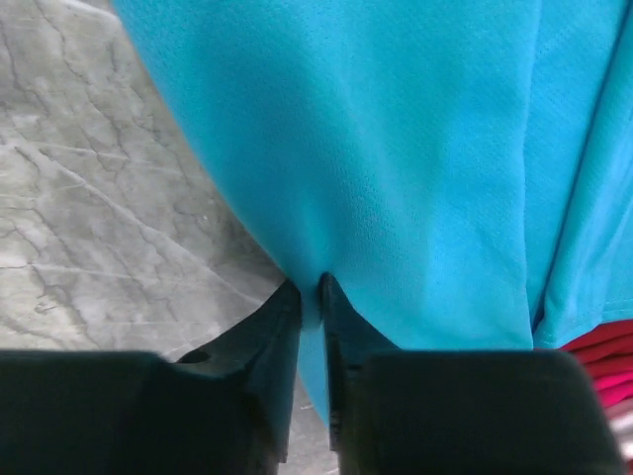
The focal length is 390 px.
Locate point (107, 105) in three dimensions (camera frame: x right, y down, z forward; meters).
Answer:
(-0.054, -0.032, 0.096)

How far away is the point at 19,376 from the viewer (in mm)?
33

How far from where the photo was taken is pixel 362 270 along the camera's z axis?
0.14m

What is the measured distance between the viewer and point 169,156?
107mm

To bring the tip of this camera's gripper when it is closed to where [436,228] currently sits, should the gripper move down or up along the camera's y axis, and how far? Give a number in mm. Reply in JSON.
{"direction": "up", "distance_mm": 21}

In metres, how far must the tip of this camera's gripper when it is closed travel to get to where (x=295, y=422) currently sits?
0.10

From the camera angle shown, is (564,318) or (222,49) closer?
(222,49)

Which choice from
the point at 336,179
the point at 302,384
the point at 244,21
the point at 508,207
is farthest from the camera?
the point at 302,384

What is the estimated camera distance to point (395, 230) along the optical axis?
138 mm

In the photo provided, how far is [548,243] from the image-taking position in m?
0.18

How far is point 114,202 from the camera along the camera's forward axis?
11.1cm

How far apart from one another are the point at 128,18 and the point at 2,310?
0.323ft

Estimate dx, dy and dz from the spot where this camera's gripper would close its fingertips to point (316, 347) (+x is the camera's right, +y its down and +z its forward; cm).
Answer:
(0.2, 2.9, 1.4)

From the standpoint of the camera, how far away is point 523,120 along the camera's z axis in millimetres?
127

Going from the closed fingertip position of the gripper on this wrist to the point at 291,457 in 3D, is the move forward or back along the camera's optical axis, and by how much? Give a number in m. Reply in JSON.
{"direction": "forward", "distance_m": 0.085}

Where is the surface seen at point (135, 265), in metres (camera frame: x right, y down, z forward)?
(-0.061, 0.010, 0.125)

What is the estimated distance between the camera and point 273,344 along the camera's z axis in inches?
3.37

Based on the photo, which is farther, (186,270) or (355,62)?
(186,270)

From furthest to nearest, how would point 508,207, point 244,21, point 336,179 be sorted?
point 508,207 > point 336,179 > point 244,21

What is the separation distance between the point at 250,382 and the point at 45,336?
0.11 meters

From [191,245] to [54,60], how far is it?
61mm

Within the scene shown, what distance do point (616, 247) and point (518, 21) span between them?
142mm

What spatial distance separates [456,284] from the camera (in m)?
0.17

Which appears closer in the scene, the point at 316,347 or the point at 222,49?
the point at 222,49

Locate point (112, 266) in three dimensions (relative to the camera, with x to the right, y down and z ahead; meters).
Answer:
(-0.067, 0.010, 0.122)

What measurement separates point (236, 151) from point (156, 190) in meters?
0.03

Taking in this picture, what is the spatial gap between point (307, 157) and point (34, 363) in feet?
0.29
